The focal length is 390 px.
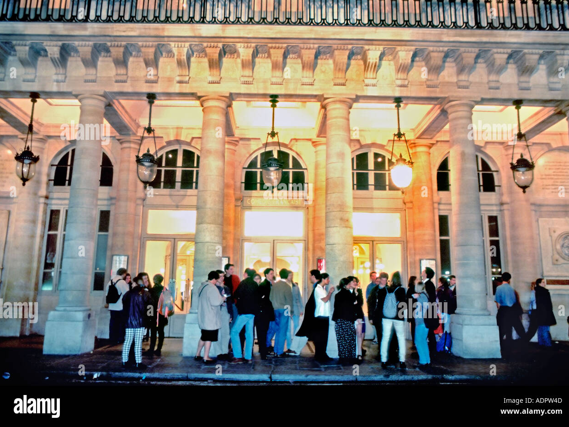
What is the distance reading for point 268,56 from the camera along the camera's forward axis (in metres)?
9.21

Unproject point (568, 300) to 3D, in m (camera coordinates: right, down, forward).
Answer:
(8.88, 2.72, 11.97)

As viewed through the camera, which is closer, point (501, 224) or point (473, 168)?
point (473, 168)

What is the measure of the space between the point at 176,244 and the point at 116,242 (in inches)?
68.8

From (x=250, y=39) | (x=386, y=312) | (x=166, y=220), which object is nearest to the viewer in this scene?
(x=386, y=312)

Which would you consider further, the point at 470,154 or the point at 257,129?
the point at 257,129

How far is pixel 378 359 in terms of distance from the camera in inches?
321

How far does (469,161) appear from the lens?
30.1ft

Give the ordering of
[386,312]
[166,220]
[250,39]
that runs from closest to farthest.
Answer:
1. [386,312]
2. [250,39]
3. [166,220]

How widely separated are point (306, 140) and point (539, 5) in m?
7.00

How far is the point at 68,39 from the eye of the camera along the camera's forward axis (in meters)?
8.75

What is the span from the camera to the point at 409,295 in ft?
24.4

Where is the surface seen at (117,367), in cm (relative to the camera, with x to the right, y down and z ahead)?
(-304, 281, 705)

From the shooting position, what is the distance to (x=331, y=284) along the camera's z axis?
8.66 meters

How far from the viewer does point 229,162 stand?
40.8ft

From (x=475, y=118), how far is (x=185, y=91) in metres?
8.76

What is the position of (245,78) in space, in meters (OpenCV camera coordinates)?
(-0.94, -3.23, 9.27)

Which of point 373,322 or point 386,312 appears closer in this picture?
point 386,312

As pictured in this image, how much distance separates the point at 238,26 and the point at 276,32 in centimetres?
85

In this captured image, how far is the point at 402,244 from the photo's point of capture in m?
12.4

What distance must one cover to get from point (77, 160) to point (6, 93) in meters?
2.54

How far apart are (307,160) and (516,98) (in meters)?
6.04
